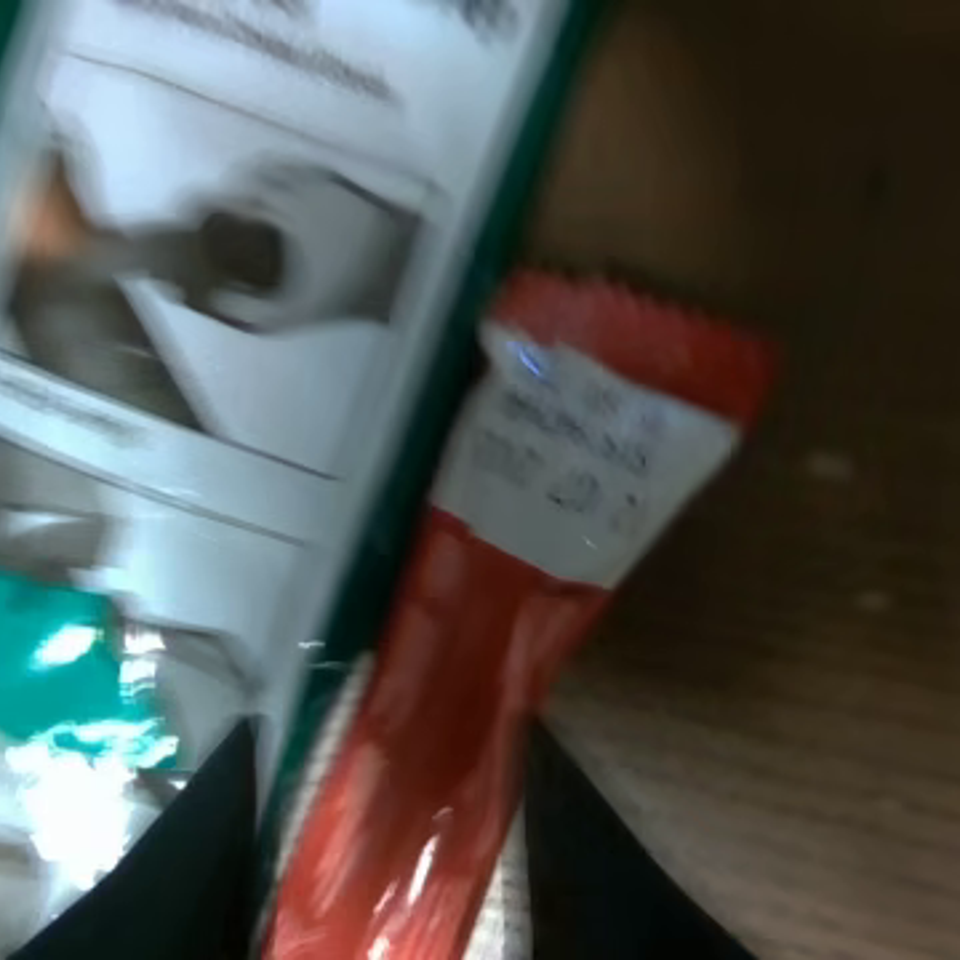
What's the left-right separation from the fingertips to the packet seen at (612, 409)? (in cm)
It comes to 2.7 cm to the right.
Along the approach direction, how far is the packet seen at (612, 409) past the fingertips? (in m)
0.024 m ahead.
